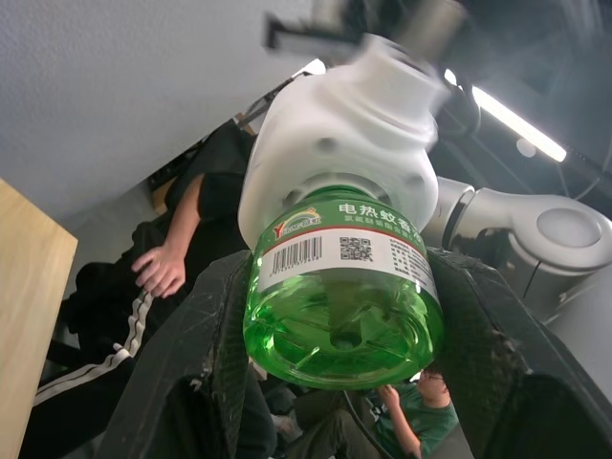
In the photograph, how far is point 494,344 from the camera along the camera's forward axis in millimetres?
63

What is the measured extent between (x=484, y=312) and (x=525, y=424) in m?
0.02

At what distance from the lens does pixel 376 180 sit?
0.10 m

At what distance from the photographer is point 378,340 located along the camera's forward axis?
0.266 ft

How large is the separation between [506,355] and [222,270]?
0.186 feet

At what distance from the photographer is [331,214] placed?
3.13 inches

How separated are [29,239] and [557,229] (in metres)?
0.46

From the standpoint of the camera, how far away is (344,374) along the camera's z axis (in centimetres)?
8.7

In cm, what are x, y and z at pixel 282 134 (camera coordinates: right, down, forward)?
(-0.6, -2.5, 9.8)

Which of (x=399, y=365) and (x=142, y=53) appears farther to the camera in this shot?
(x=142, y=53)

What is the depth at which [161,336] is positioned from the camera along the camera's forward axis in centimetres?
6.6

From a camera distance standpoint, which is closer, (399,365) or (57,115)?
(399,365)

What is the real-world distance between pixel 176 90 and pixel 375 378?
2.096ft

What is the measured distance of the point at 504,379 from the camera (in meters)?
0.06

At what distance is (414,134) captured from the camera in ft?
0.33

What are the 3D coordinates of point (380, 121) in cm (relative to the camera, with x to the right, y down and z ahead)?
(1.9, -2.8, 9.7)

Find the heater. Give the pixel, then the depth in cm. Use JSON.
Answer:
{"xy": [354, 134], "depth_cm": 9.7}

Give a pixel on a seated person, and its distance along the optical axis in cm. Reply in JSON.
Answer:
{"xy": [183, 252], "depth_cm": 85.1}

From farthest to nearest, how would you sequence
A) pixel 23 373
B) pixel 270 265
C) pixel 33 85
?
pixel 33 85 > pixel 23 373 > pixel 270 265
